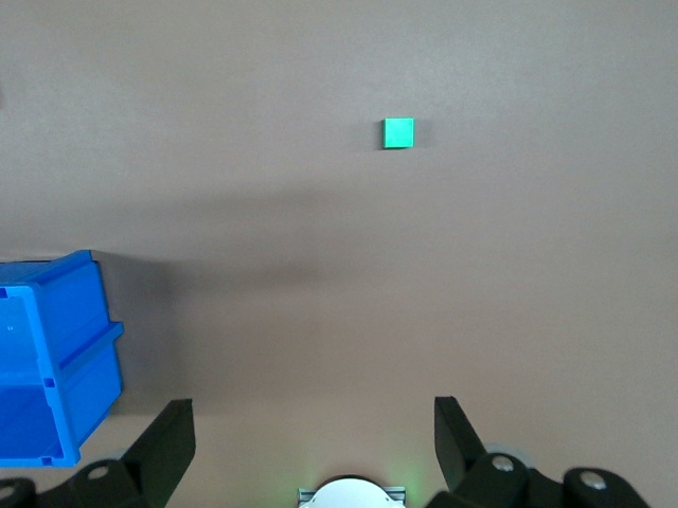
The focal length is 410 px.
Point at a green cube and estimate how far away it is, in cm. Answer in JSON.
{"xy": [398, 129], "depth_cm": 50.5}
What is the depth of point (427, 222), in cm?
56.3
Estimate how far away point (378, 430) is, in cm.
66.7
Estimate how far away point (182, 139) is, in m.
0.543
